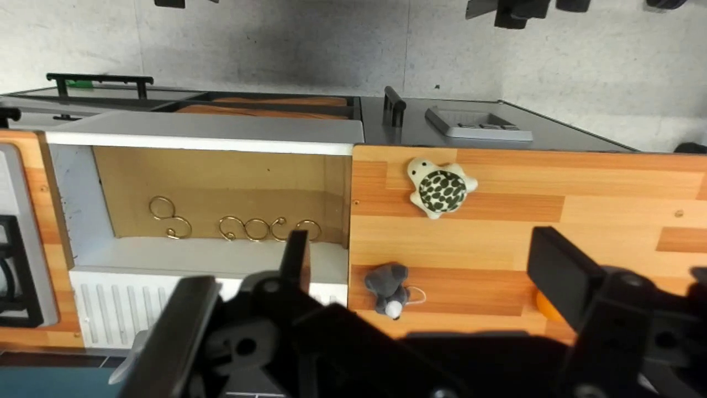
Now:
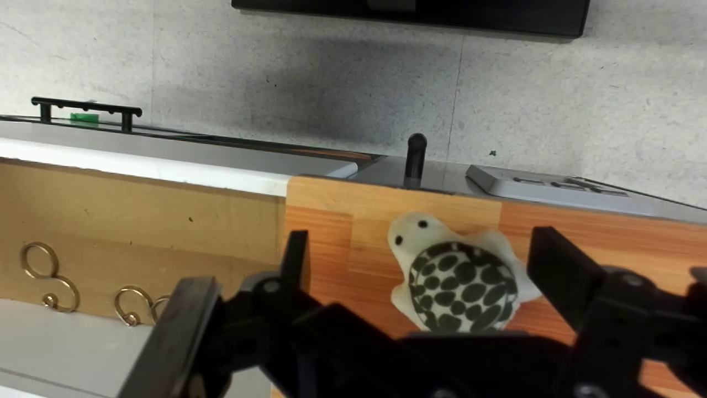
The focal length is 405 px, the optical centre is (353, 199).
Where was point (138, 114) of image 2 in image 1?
[150, 82]
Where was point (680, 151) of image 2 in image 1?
[569, 74]
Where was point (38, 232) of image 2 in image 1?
[158, 189]
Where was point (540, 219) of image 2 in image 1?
[474, 155]
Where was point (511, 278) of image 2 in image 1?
[463, 183]
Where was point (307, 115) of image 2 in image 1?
[286, 66]
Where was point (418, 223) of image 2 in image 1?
[422, 164]
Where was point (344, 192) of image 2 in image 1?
[382, 151]
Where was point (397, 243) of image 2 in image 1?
[413, 173]
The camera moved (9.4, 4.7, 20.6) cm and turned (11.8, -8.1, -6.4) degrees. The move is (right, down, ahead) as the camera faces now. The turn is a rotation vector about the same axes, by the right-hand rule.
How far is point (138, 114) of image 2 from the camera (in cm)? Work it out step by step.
In image 1: (150, 82)
Lens distortion: small
Corrected for the turn = (150, 82) rotated by (-11.8, 8.1, 6.4) degrees = (232, 156)
Disparity in x = 232 - 138 = 94 px
Pixels from centre = 232 - 353 = -121 px
Depth = (focal length * move right - pixels from centre * move ahead) / disparity = (405 * 9.4 - (-121) * 20.6) / 94 = (3807 - (-2492.6)) / 94 = 6299.6 / 94 = 67.0 cm
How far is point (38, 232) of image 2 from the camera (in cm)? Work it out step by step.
In image 1: (158, 189)
Lens distortion: small
Corrected for the turn = (158, 189) rotated by (-11.8, 8.1, 6.4) degrees = (220, 254)
Disparity in x = 220 - 38 = 182 px
Pixels from centre = 220 - 353 = -133 px
Depth = (focal length * move right - pixels from centre * move ahead) / disparity = (405 * 9.4 - (-133) * 20.6) / 182 = (3807 - (-2739.8)) / 182 = 6546.8 / 182 = 36.0 cm
